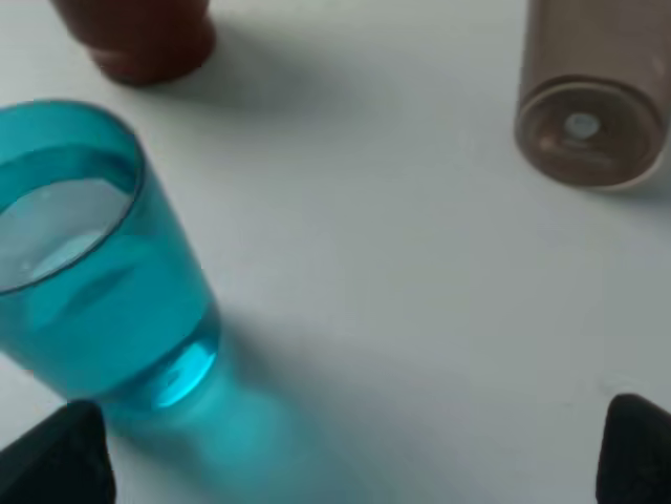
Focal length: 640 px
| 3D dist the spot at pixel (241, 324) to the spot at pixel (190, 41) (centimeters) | 15.8 |
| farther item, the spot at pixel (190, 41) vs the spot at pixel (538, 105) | spot at pixel (190, 41) |
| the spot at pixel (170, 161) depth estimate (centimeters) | 30.2 |
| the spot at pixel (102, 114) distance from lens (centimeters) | 18.4 |
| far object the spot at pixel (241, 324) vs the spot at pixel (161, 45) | spot at pixel (161, 45) |
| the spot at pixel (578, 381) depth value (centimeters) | 22.4 |
